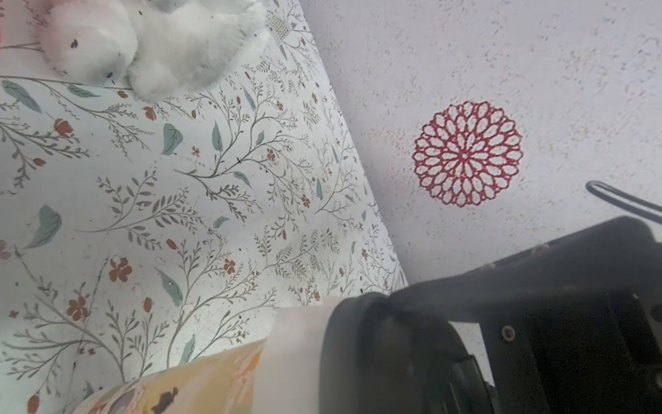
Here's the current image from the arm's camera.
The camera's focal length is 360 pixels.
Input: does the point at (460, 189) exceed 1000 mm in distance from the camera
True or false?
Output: false
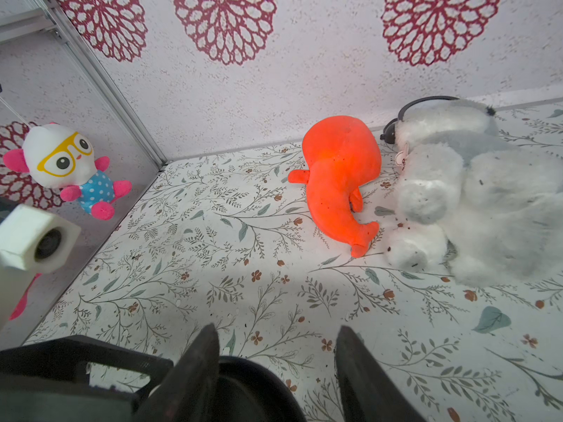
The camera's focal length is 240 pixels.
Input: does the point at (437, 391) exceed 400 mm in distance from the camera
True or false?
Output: false
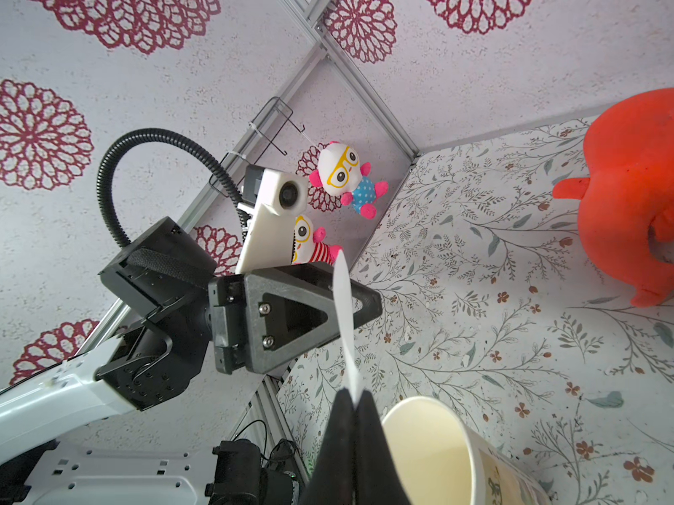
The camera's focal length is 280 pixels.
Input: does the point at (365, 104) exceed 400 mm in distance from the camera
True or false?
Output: true
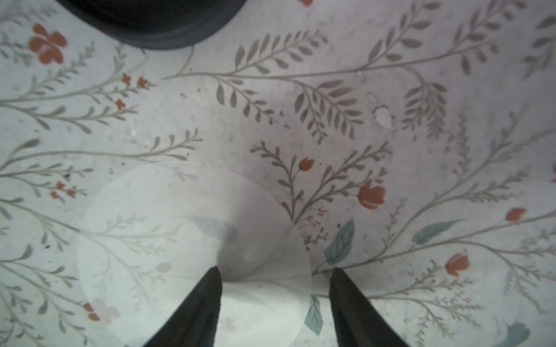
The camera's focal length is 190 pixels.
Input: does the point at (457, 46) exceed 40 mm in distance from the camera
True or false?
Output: true
